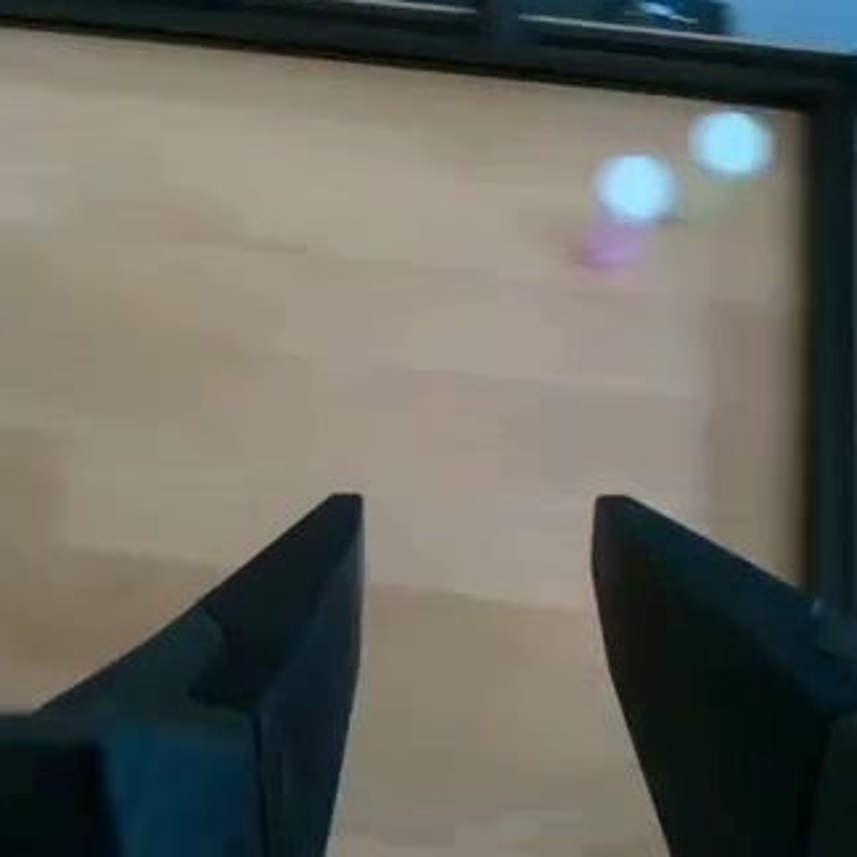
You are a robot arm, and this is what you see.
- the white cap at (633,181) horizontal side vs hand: Right
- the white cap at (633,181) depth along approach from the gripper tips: 246 mm
